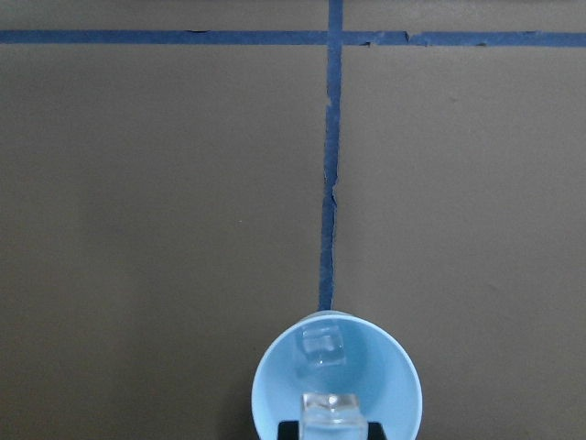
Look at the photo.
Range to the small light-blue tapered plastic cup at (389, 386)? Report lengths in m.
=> 0.229 metres
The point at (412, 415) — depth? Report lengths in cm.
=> 19.7 centimetres
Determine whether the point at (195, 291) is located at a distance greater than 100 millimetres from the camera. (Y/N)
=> Y
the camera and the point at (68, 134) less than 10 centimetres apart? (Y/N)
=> N
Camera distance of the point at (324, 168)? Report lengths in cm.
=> 28.3 centimetres
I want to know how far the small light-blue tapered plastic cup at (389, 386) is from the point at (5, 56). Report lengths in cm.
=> 33.8 centimetres
